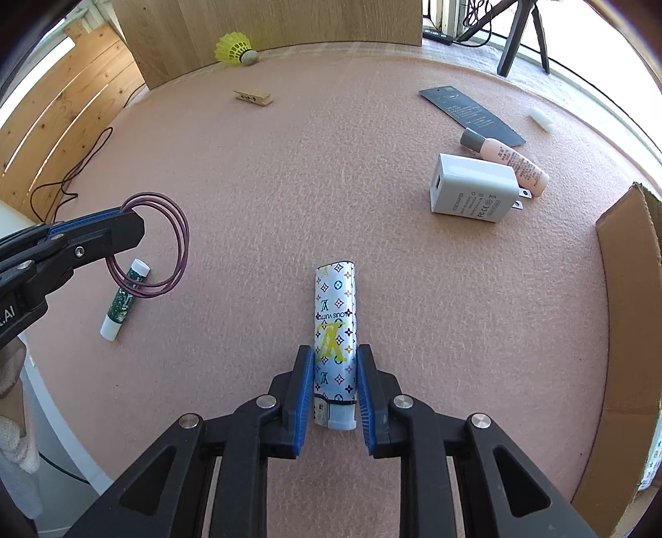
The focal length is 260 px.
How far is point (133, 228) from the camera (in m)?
0.093
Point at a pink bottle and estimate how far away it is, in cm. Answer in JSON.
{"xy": [509, 159], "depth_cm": 12.9}
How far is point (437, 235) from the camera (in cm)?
13.8
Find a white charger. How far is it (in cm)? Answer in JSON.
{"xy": [472, 188], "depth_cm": 11.2}
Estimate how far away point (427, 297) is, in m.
0.130
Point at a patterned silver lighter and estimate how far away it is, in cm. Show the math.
Location: (334, 326)
Edges: (313, 345), (357, 346)
Apparent size = sqrt((357 - 313)^2 + (346 - 345)^2) = 44 px
Actual size: about 2.1 cm
Distance from the camera = focal length * actual size / apparent size = 260 * 2.1 / 44 = 12.4 cm
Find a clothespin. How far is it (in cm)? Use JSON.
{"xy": [252, 97], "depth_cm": 19.6}
